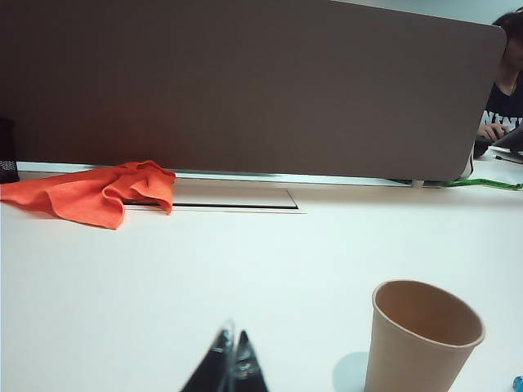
If the hand keeps moving straight where it points, how far until the fingertips are level with the cup? (in centimeters)
10.1
Which way, and how far, should the hand shift sideways to be centered on the cup? (in centimeters) Positive means right.
10.7
